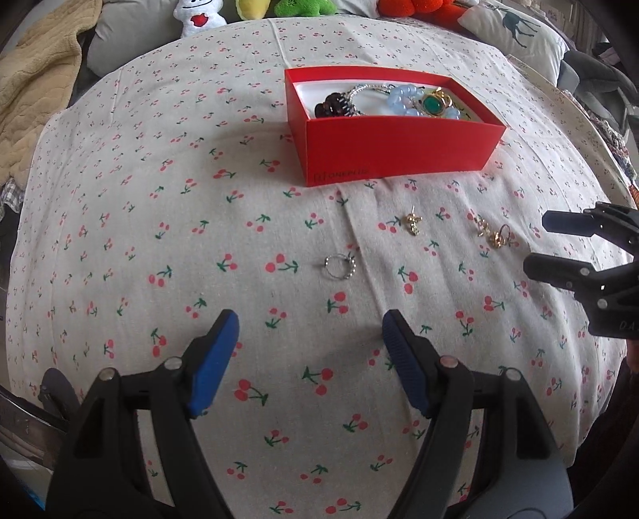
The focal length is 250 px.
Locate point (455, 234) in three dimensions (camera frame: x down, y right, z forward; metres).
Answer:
(-0.013, 0.106, 0.156)

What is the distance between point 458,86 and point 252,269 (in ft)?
0.856

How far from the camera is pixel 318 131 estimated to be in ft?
0.434

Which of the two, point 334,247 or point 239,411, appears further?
point 334,247

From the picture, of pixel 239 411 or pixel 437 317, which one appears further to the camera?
pixel 437 317

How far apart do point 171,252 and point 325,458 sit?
0.503ft

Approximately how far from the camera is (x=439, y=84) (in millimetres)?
187

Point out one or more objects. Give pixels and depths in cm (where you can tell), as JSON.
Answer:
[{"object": "soft cream cloth", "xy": [160, 199], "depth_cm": 16.5}, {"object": "thin silver hoop", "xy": [339, 266]}, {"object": "small gold stud", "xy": [412, 224], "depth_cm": 15.9}, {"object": "glossy red cardboard box", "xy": [399, 148], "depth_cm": 15.3}, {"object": "green stone", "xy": [433, 105], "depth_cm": 15.6}, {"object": "dark faceted hair clip", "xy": [333, 106], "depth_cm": 14.5}]

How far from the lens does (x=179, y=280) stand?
0.137 m

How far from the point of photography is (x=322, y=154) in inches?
5.86

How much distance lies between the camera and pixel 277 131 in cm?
19.9

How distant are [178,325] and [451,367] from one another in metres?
0.138

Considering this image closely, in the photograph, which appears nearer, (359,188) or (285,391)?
(285,391)

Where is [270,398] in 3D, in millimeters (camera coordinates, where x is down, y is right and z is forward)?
(74, -19, 107)

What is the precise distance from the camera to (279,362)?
0.382 feet

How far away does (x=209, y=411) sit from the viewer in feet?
0.336

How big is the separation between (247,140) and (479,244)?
20.4 centimetres

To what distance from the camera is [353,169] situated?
0.165m
